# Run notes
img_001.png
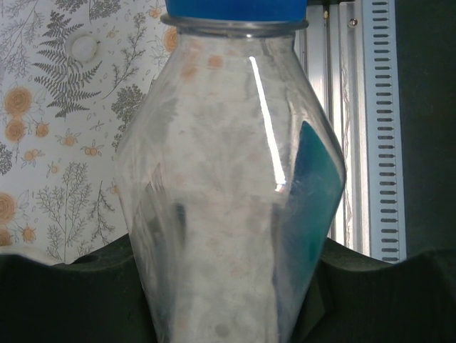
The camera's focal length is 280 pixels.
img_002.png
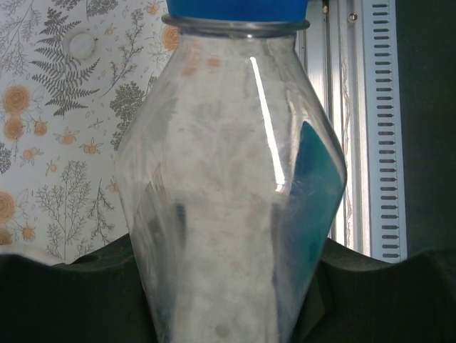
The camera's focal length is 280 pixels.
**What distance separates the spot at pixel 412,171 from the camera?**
0.330 metres

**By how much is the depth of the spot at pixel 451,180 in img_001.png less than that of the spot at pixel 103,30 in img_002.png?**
0.053 metres

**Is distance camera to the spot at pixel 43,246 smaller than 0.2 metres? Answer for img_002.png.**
no

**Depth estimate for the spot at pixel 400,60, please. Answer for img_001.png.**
0.347 metres

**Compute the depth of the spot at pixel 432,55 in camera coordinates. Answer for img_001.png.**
0.345 metres

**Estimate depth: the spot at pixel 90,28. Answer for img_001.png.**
0.386 metres

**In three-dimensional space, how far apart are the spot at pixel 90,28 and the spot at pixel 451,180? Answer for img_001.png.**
0.507 metres

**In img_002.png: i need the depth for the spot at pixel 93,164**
0.363 metres

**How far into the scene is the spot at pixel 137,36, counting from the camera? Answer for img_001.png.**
0.379 metres

